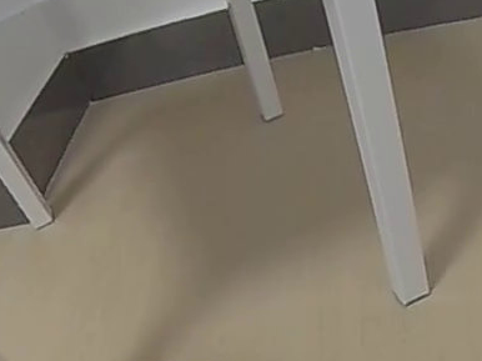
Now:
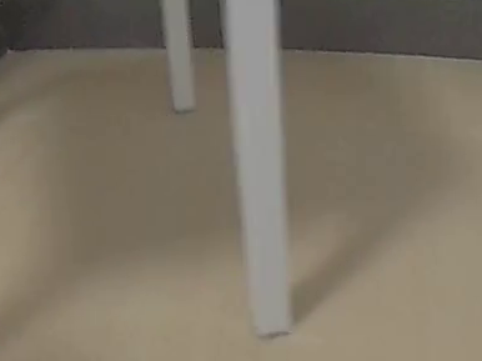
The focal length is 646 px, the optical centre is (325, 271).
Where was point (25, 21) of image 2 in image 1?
[99, 71]
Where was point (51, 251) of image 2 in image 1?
[187, 271]
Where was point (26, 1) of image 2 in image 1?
[96, 53]
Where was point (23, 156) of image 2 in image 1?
[133, 194]
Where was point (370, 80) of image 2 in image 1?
[438, 50]
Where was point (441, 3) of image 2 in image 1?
out of view
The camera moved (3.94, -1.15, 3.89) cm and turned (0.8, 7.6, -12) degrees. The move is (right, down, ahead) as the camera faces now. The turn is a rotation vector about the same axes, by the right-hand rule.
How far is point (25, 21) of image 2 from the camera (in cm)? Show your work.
Match in image 1: (99, 71)
Lens distortion: too large to triangulate
Depth by eye ~ 85.5 cm
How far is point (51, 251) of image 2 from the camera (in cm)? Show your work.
Match in image 1: (187, 271)
Lens distortion: too large to triangulate
Depth by eye ~ 59.7 cm
